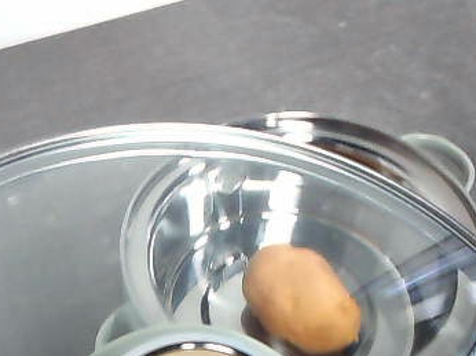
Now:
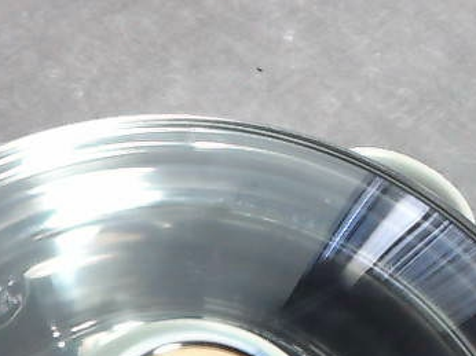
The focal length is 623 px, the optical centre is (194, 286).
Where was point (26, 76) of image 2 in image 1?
[255, 95]
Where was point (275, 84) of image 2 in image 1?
[408, 121]
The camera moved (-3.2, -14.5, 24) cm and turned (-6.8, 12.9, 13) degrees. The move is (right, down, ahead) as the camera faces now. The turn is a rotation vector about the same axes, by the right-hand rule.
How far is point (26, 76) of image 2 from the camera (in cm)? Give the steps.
Same point in image 1: (255, 95)
Lens distortion: small
With the camera's turn undone = (255, 95) rotated by (6.8, -12.9, -13) degrees = (59, 15)
Shift in y = 15 - 76 = -61 px
Pixels from centre = 15 - 286 = -271 px
Depth = (focal length * move down - pixels from centre * move ahead) / shift = (623 * (-14.5) - (-271) * 24) / (-61) = (-9033.5 - (-6504)) / (-61) = -2529.5 / (-61) = 41.5 cm
